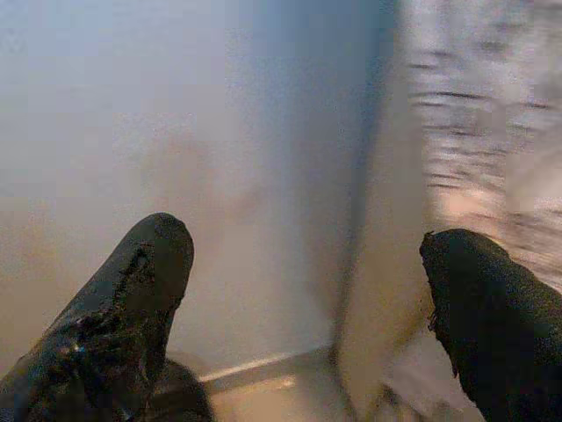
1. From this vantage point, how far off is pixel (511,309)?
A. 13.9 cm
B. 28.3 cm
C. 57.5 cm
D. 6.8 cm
D. 6.8 cm
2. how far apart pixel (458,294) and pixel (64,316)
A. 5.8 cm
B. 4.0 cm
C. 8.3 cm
C. 8.3 cm
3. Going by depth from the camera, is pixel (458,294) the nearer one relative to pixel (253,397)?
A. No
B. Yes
B. Yes
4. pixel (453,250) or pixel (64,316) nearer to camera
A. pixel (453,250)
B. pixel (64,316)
B. pixel (64,316)
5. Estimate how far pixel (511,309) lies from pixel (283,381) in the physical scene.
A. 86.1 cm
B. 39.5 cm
A. 86.1 cm
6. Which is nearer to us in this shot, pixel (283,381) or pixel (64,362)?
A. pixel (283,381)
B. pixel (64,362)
B. pixel (64,362)
